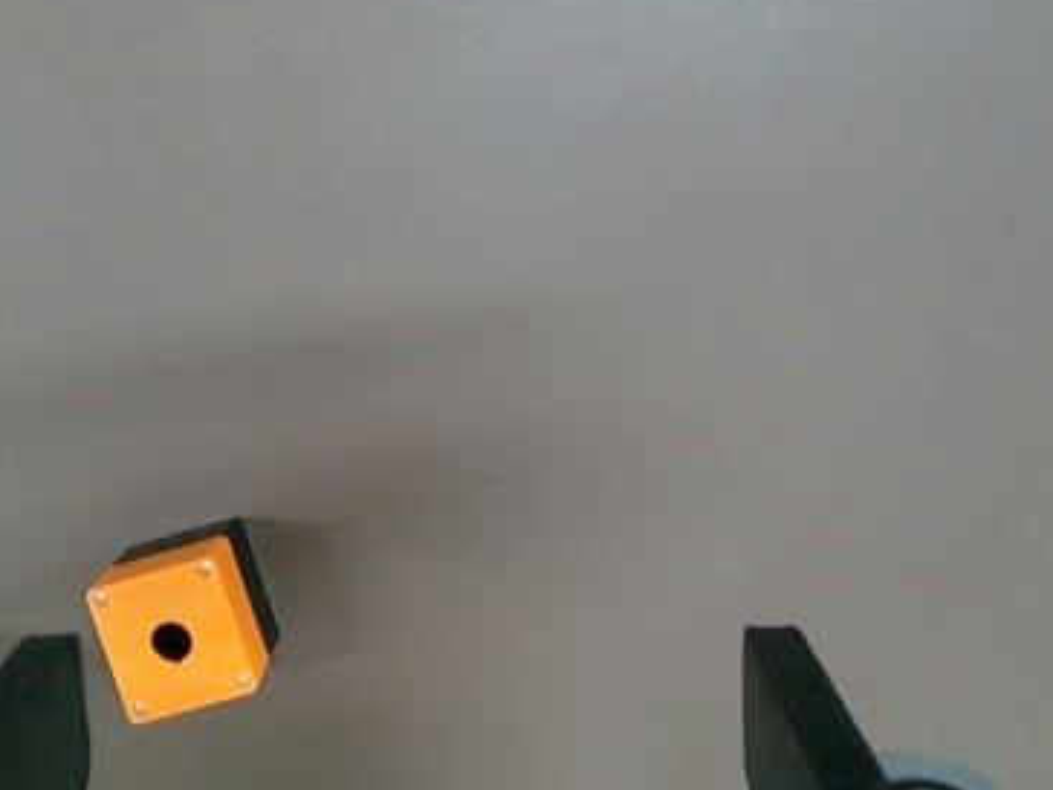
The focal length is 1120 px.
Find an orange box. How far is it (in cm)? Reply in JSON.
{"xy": [183, 614], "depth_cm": 58.2}
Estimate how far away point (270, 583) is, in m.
0.644
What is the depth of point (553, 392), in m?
0.628
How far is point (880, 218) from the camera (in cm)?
61.3
